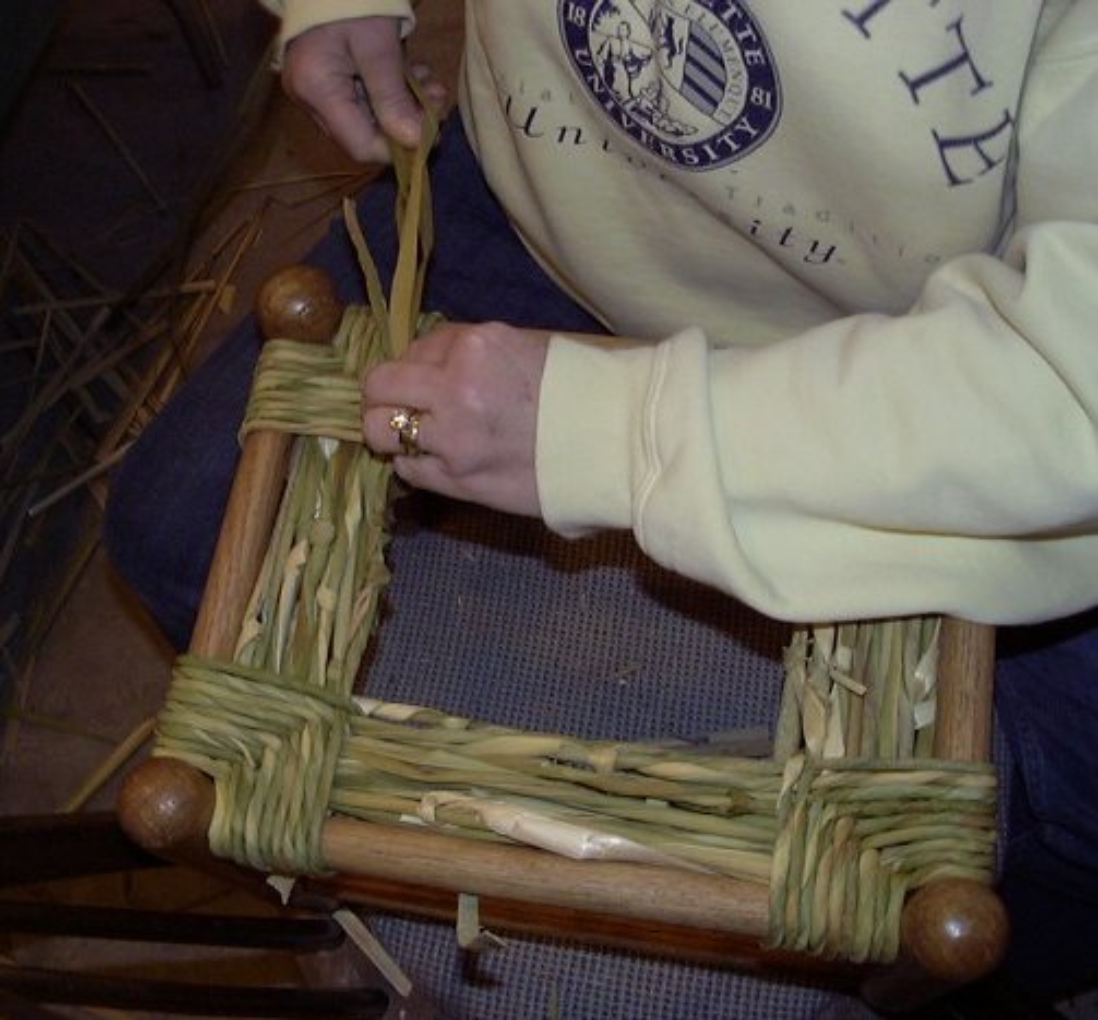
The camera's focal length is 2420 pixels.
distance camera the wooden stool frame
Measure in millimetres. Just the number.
998

